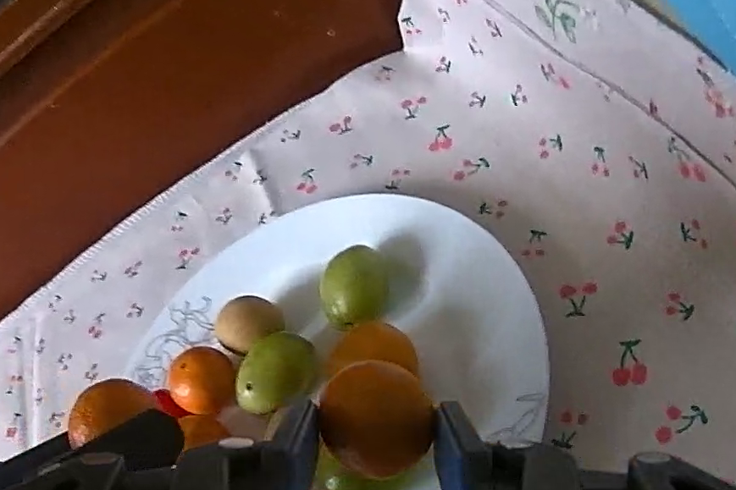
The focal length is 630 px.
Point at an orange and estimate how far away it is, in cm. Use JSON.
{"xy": [373, 407], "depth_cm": 12.9}
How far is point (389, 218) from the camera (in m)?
0.281
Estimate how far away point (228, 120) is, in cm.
38.1
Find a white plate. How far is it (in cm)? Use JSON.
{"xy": [467, 307], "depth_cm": 23.9}
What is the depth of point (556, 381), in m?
0.215
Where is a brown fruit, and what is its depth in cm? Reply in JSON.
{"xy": [110, 403], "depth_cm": 18.3}
